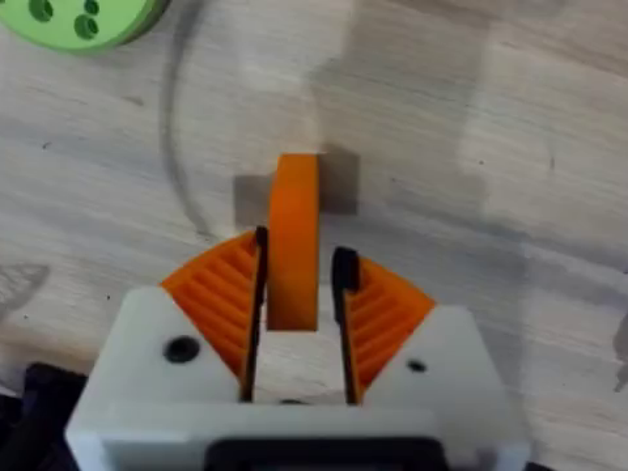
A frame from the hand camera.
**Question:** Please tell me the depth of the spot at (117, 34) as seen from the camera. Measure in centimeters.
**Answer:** about 19.4 centimeters

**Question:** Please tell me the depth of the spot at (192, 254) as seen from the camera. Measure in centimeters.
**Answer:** about 26.7 centimeters

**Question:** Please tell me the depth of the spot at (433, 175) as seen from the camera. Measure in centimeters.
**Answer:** about 24.0 centimeters

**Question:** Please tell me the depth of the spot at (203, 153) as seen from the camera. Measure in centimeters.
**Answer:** about 23.8 centimeters

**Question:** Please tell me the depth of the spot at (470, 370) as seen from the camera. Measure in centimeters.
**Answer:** about 13.8 centimeters

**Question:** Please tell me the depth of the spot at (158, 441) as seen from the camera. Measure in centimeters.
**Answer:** about 11.1 centimeters

